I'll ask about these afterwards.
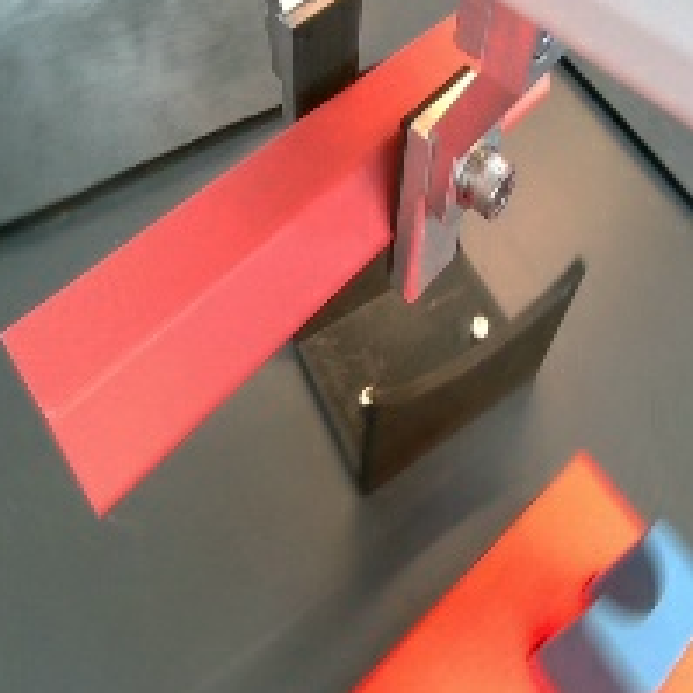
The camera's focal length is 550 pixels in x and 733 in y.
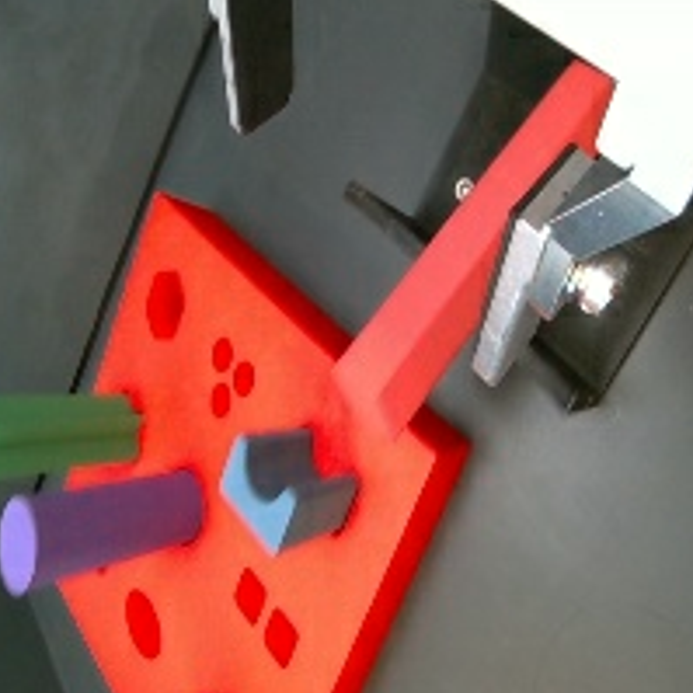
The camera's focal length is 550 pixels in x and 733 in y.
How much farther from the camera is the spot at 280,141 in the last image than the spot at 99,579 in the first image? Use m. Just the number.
0.102
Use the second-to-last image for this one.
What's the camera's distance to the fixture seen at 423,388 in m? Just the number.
0.246
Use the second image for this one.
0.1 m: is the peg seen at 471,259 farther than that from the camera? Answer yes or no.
Yes
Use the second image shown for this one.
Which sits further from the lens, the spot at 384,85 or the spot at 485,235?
spot at 384,85
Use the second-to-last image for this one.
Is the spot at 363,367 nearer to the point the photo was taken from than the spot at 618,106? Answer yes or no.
Yes
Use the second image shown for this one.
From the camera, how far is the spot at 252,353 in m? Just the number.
0.305
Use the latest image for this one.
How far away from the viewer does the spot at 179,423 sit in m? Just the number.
0.334
